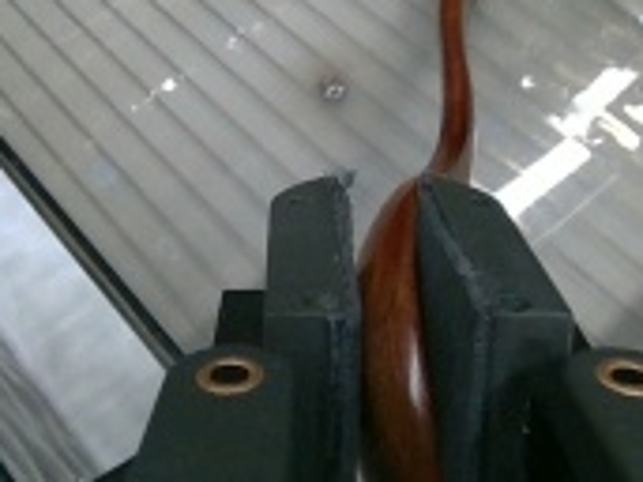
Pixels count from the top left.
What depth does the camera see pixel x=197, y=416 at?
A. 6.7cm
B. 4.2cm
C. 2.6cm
A. 6.7cm

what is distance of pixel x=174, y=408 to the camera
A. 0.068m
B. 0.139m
A. 0.068m

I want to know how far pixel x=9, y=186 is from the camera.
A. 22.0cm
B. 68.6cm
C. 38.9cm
A. 22.0cm

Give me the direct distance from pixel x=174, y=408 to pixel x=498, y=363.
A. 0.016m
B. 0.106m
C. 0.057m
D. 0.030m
D. 0.030m

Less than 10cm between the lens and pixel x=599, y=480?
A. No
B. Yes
B. Yes

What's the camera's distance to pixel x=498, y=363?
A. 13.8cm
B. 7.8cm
B. 7.8cm

